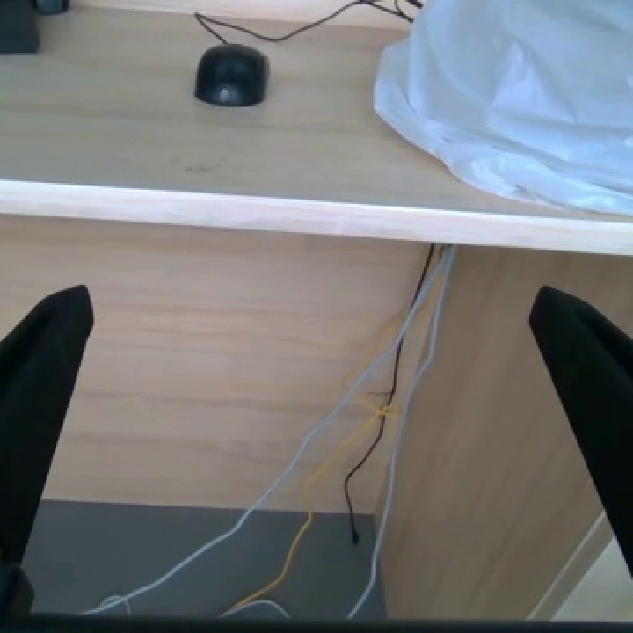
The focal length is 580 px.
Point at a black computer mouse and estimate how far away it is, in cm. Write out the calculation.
Pixel: (232, 71)
Edge pixels: (197, 71), (267, 79)
Size in the image = √((267 − 197)² + (79 − 71)²) = 70 px
Physical size ≈ 5.1 cm
Distance = focal length × physical size ÷ size in the image = 580 × 5.1 ÷ 70 = 42.3 cm
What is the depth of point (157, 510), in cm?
120.0
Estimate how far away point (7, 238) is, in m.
0.837
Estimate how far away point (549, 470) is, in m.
0.562
